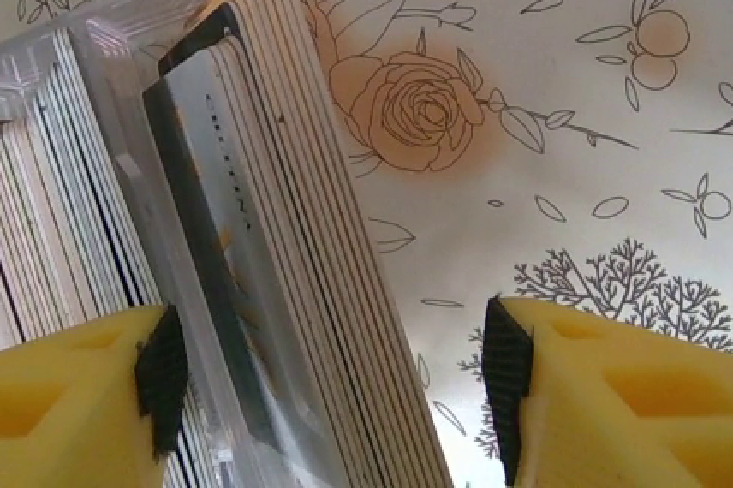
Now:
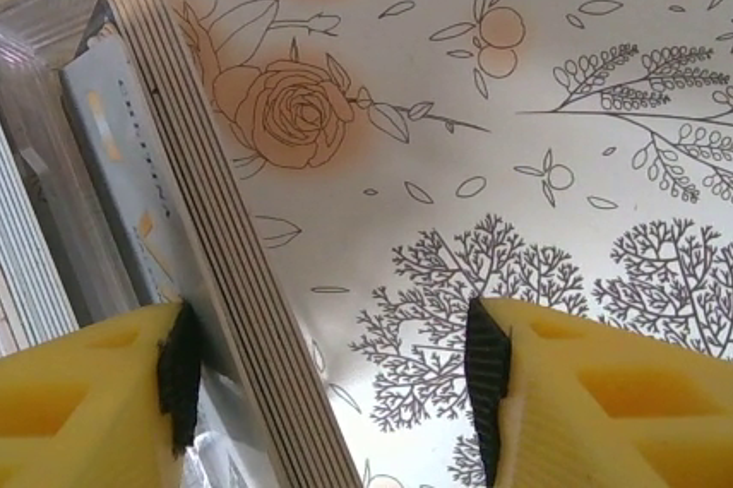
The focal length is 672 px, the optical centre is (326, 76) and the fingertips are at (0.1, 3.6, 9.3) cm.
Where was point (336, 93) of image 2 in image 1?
[465, 93]
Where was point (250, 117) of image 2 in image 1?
[368, 112]
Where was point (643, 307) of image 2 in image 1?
out of view
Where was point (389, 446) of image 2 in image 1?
[494, 471]
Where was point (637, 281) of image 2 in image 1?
out of view
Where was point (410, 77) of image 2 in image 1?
[550, 82]
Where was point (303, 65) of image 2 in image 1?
[431, 60]
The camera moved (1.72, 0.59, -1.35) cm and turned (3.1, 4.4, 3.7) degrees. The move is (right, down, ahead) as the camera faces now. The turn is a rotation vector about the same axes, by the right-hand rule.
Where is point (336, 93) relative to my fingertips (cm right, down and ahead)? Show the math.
Same point in image 1: (465, 93)
Lens distortion: small
With the camera's turn undone = (465, 93) rotated by (-3.1, -4.4, -3.7) degrees = (414, 122)
Parallax in x = 414 - 336 = 78 px
Pixels from centre = 414 - 326 = 88 px
Depth = (focal length × move right - pixels from centre × move ahead) / parallax = (672 × 1.72 - 88 × (-1.35)) / 78 = (1155.84 - (-118.8)) / 78 = 1274.64 / 78 = 16.3 cm
Right of the camera = (x - centre x) × depth / focal length = (336 - 326) × 16.3 / 672 = 0.2 cm
Down from the camera = (y - centre y) × depth / focal length = (93 - 76) × 16.3 / 672 = 0.4 cm
Offset = (right, down, depth) - fingertips = (0.2, 0.4, 16.3) - (0.1, 3.6, 9.3) = (0.1, -3.2, 7.0) cm
Between the fingers? no
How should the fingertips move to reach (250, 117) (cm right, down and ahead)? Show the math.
Same point in image 1: (368, 112)
Lens distortion: small
With the camera's turn undone = (368, 112) rotated by (-3.1, -4.4, -3.7) degrees = (320, 147)
Parallax in x = 320 - 250 = 70 px
Pixels from centre = 320 - 326 = -6 px
Depth = (focal length × move right - pixels from centre × move ahead) / parallax = (672 × 1.72 - (-6) × (-1.35)) / 70 = (1155.84 - 8.1) / 70 = 1147.74 / 70 = 16.4 cm
Right of the camera = (x - centre x) × depth / focal length = (250 - 326) × 16.4 / 672 = -1.9 cm
Down from the camera = (y - centre y) × depth / focal length = (117 - 76) × 16.4 / 672 = 1.0 cm
Offset = (right, down, depth) - fingertips = (-1.9, 1.0, 16.4) - (0.1, 3.6, 9.3) = (-2.0, -2.6, 7.1) cm
Between the fingers? no
